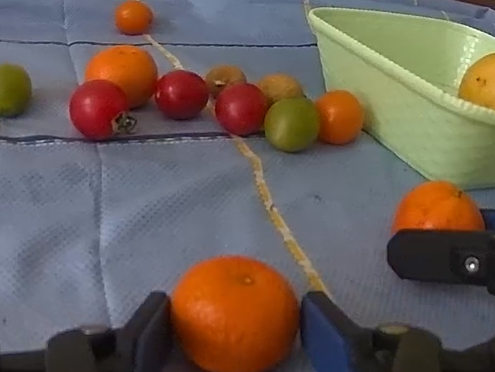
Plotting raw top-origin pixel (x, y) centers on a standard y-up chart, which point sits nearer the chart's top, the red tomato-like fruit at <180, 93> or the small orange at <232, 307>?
The small orange
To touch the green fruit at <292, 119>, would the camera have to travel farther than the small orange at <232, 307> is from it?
Yes
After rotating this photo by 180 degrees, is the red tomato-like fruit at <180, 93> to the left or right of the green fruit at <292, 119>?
Right
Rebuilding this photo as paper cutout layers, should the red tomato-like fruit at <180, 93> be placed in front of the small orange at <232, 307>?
No
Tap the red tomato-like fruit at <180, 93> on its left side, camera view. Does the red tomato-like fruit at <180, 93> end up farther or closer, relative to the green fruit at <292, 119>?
Closer
